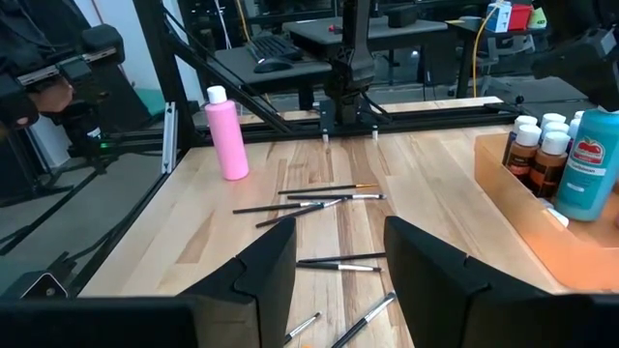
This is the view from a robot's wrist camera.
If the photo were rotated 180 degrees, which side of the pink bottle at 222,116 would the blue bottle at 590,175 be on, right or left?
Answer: left
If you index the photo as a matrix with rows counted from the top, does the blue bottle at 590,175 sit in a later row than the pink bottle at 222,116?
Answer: yes
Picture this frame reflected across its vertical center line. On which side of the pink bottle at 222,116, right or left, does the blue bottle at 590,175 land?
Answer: left
